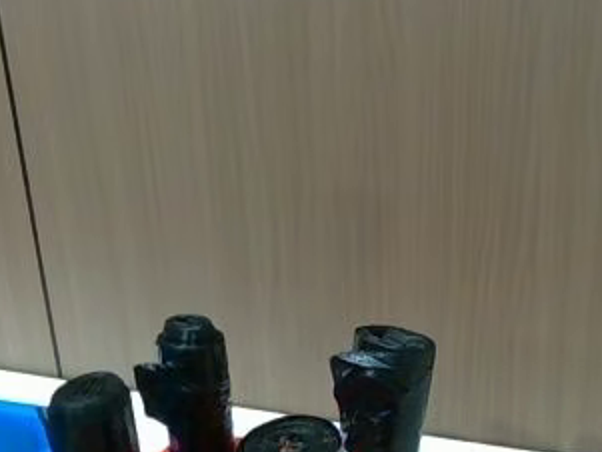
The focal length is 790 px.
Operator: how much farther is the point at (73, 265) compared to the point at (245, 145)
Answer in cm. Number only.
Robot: 9.8
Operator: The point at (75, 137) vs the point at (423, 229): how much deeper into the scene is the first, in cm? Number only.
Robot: 10.3
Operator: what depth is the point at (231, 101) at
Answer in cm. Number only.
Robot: 63.2
